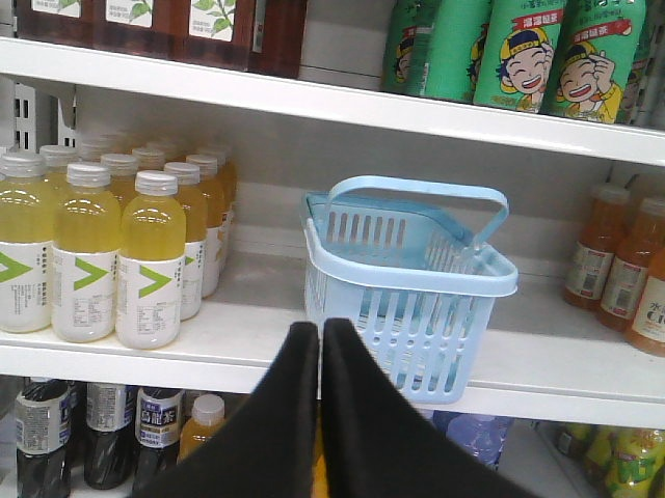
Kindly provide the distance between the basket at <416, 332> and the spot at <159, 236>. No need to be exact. roughly 27 centimeters
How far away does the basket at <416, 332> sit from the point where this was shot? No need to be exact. roughly 48 centimeters
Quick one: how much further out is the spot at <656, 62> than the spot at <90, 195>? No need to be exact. roughly 31 centimeters
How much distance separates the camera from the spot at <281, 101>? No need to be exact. roughly 46 centimeters
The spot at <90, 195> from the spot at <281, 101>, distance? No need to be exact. roughly 21 centimeters
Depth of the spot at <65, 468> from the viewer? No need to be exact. roughly 68 centimeters
